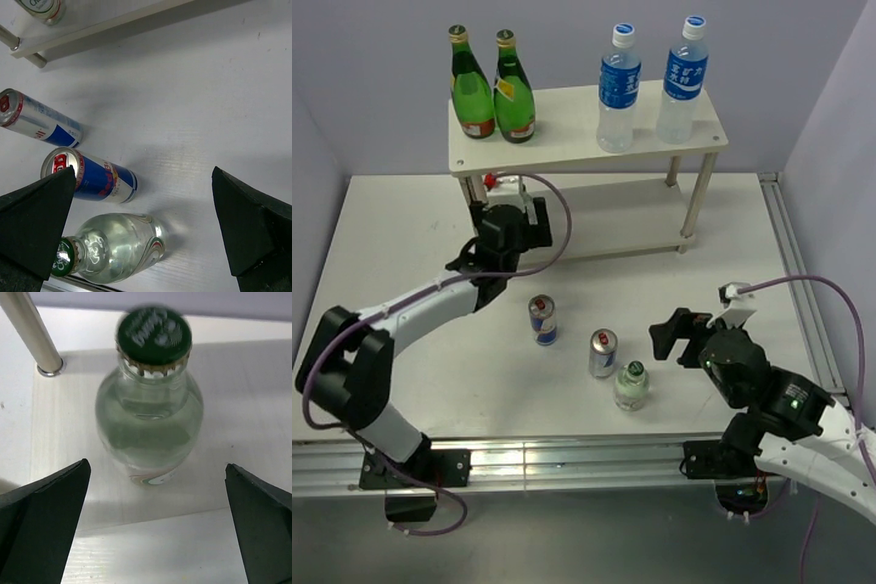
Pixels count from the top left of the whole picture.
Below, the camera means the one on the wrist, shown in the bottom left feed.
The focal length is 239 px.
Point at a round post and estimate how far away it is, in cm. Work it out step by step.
Pixel: (30, 334)
Edge pixels: (20, 336), (43, 323)
Span in the image = sqrt((43 - 20)**2 + (336 - 323)**2) = 26 px
Physical span ~ 2.4 cm
Distance from the camera = focal length * physical span / span in the image = 239 * 2.4 / 26 = 22.1 cm
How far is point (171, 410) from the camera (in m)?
0.117
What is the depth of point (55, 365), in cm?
25.4
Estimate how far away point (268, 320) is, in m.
0.411
